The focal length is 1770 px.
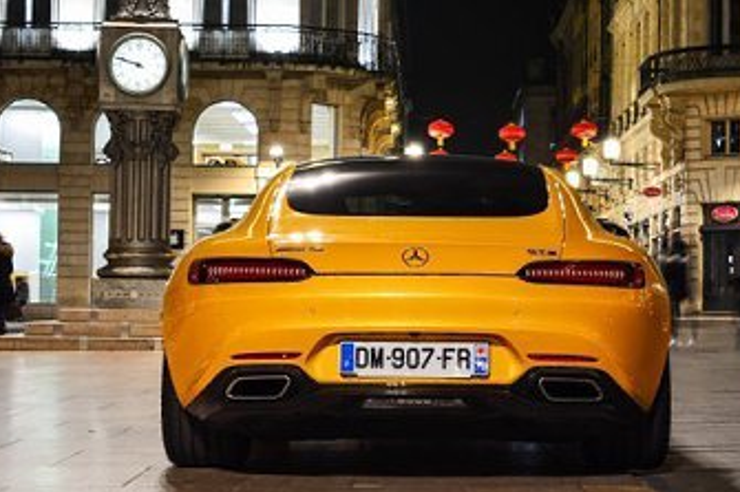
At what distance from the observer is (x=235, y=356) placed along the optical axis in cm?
738

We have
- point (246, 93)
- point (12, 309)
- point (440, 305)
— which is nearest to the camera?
point (440, 305)

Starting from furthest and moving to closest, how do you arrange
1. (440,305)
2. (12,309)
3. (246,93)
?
(246,93)
(12,309)
(440,305)

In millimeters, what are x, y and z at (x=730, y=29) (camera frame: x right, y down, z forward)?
(9917, -5962, 48287)

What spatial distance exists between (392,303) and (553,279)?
69 centimetres

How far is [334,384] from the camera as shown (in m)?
7.34

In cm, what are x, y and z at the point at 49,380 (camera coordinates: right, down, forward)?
(-291, 122, 1622)

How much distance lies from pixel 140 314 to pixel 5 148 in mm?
23513

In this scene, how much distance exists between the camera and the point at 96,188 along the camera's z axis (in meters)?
46.8

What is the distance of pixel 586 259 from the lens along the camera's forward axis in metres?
7.41

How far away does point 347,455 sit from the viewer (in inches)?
350

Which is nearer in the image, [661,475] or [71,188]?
[661,475]

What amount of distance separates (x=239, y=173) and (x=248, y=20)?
4.06m

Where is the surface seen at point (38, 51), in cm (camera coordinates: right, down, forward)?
(-868, -510, 4656)

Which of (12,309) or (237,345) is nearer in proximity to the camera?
(237,345)

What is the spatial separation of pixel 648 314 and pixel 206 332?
1870 millimetres

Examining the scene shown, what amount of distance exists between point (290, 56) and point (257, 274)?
1543 inches

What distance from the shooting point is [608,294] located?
7373mm

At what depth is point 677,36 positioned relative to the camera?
165ft

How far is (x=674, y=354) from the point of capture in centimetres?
2384

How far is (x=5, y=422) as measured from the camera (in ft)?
36.5

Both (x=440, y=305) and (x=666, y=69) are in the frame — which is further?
(x=666, y=69)

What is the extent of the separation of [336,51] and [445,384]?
4028 cm
